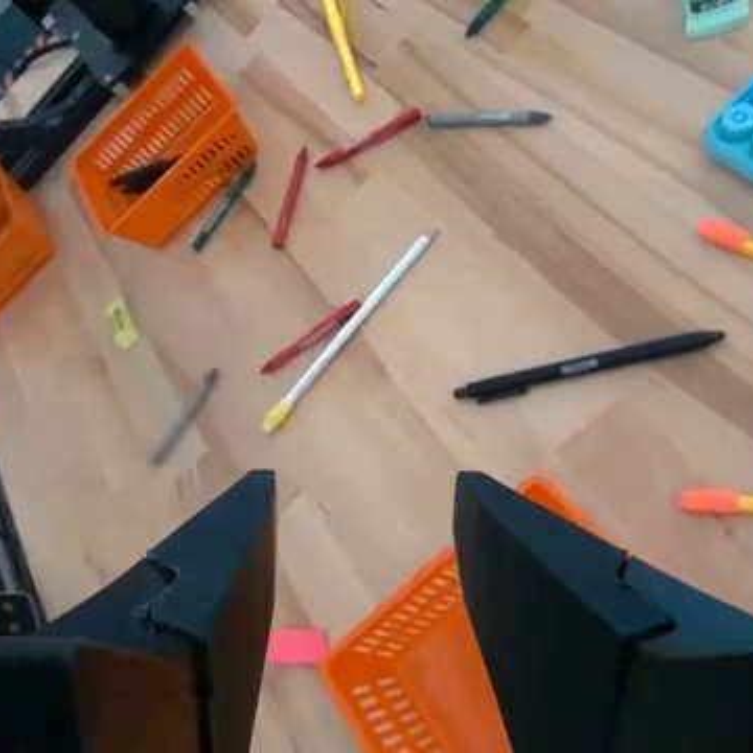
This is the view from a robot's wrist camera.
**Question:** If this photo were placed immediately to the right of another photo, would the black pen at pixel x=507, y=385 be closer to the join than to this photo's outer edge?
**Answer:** no

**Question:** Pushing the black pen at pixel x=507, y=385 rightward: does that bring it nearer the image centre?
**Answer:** no

